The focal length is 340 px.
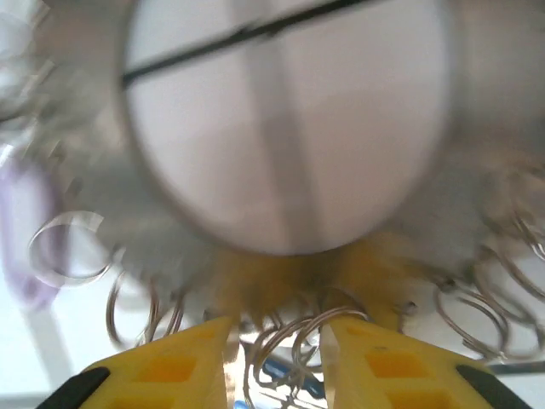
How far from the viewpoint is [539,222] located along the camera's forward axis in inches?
3.13

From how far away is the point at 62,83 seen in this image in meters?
0.098

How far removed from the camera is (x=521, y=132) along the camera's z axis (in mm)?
77

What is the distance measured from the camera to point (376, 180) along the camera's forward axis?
0.085 meters

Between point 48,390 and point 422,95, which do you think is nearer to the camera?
point 422,95

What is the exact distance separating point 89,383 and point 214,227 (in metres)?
0.048

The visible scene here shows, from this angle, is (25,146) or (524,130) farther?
(25,146)

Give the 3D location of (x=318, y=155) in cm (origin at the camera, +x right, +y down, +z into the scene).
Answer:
(1.2, -1.4, 8.7)

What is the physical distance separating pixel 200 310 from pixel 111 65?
0.250 feet

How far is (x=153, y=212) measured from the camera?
0.329ft

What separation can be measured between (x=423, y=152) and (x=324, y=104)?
0.027m

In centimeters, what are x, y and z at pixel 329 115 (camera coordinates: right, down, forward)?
(1.4, -2.3, 8.5)

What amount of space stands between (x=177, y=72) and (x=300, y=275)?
65 millimetres

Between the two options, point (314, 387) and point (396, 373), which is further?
point (314, 387)

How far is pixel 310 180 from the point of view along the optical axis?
0.089m

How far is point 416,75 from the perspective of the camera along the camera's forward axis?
0.079 meters

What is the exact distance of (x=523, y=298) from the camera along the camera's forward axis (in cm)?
8.4
